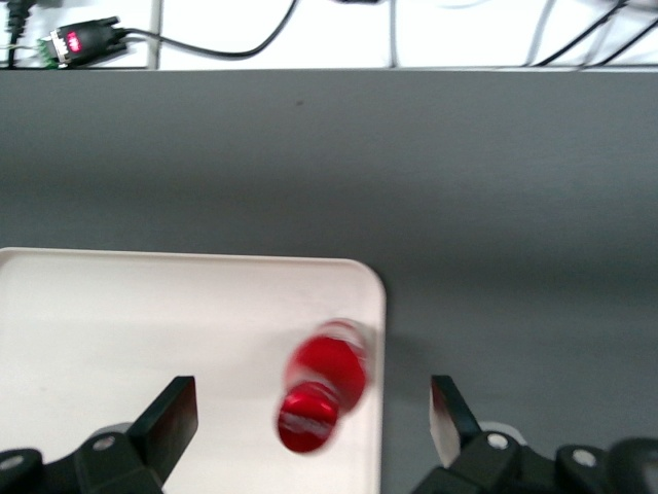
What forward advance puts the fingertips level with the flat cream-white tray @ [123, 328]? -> Approximately 192 millimeters
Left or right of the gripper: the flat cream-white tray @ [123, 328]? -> Left
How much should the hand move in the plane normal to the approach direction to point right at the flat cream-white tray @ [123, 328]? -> Left: 179 millimeters and down: 44 millimeters
